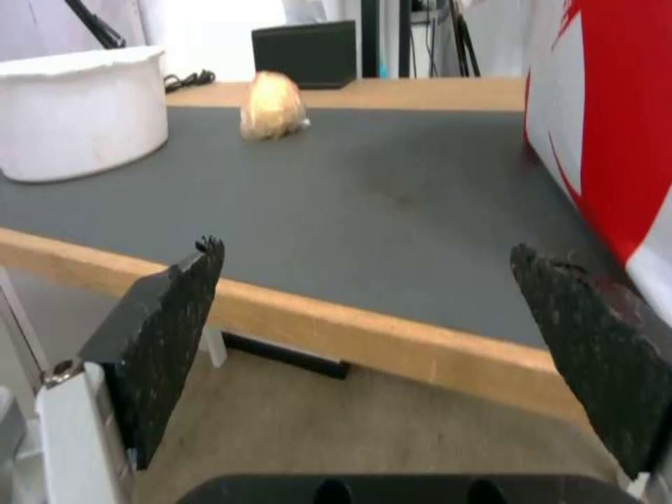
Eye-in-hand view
The surface at (75, 128) is how far from the surface at (203, 441)?
A) 634.3 cm
B) 175.4 cm
C) 333.6 cm
D) 92.2 cm
=> D)
Say whether the surface at (73, 157) is located less than 20 cm from the camera that shot this.
A) Yes
B) No
=> B)
How much extra depth does the surface at (203, 441) have over the surface at (75, 128)?
A) 22.0 cm
B) 72.0 cm
C) 39.8 cm
=> B)
quick q: the surface at (108, 162) under 17 cm from the cam?
A) Yes
B) No
=> B)
How much distance separates the camera from the surface at (295, 362)?
A) 401.8 cm
B) 712.3 cm
C) 127.8 cm
D) 226.6 cm
=> C)
what depth is the surface at (239, 446) at
A) 107.2 cm
B) 26.4 cm
C) 53.2 cm
D) 216.0 cm
=> A)
Estimate the camera's range to the surface at (508, 386).
A) 9.9 cm
B) 17.0 cm
C) 29.5 cm
=> B)
